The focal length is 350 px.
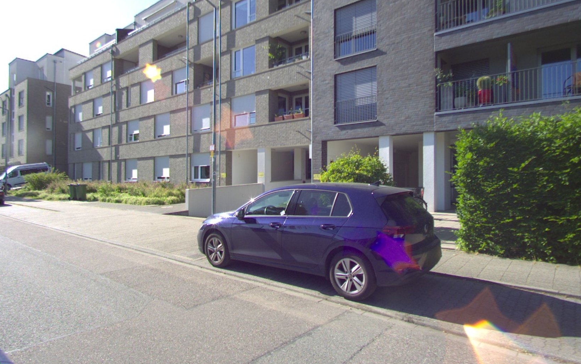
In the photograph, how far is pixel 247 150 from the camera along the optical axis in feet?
64.9

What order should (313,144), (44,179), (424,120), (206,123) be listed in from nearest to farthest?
(424,120) → (313,144) → (206,123) → (44,179)

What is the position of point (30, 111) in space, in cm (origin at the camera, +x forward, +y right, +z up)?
(3912, -3044, 795)

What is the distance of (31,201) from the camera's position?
24751 mm

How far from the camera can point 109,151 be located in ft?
99.2

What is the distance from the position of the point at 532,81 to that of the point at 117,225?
614 inches

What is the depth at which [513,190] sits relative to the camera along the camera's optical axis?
6.78 m

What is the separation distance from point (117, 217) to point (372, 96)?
38.1 feet

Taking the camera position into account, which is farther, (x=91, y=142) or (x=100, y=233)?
(x=91, y=142)

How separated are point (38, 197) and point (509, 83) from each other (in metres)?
31.6

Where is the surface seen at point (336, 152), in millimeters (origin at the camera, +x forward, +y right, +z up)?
(17479, 2215, 1406)

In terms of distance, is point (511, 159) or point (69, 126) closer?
point (511, 159)

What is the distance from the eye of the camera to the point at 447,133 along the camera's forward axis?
49.1 ft

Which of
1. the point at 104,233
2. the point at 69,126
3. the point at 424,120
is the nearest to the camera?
the point at 104,233

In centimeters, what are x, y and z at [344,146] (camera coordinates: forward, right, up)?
(1815, 271, 178)

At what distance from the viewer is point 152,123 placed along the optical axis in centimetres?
2602

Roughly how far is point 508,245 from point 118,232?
978 centimetres

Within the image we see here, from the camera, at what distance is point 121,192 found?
24.1 meters

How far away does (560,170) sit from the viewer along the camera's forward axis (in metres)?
6.59

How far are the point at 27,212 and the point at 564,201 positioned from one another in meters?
20.7

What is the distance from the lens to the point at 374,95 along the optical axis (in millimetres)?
14966

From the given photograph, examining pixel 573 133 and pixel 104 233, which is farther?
pixel 104 233

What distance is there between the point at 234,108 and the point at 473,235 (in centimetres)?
1608
